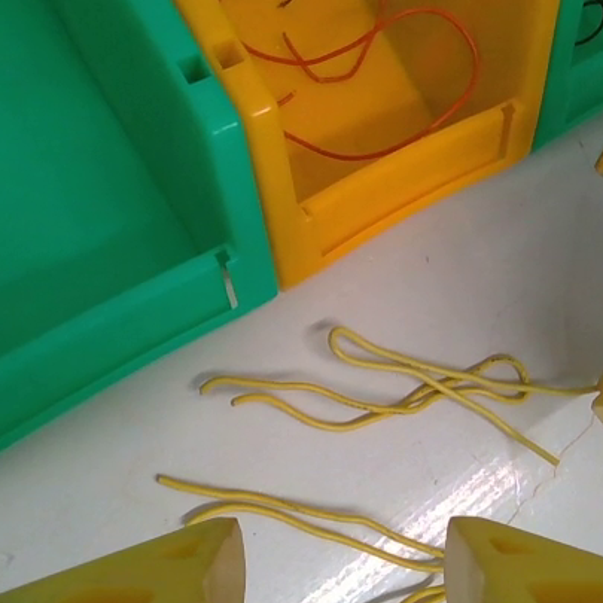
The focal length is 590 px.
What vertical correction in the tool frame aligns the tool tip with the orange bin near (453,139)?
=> 4.4 cm up
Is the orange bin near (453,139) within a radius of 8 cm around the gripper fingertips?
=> no
